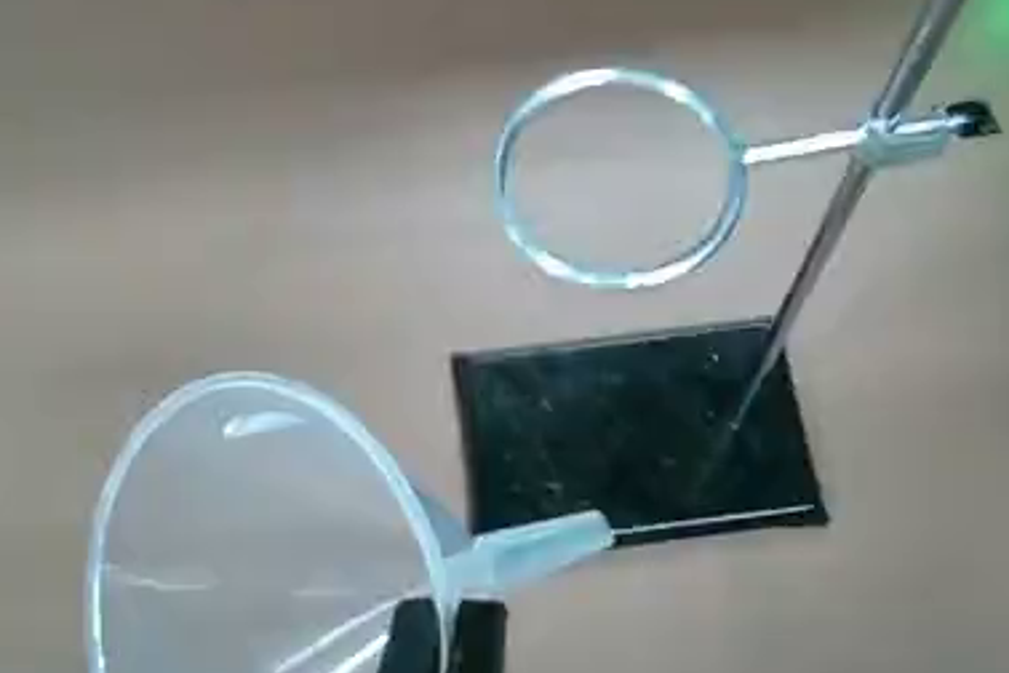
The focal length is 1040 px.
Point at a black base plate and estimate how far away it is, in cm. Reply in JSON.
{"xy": [607, 425], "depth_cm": 62.4}
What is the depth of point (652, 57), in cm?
74.6
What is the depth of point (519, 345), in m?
0.66
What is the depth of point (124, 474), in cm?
20.7
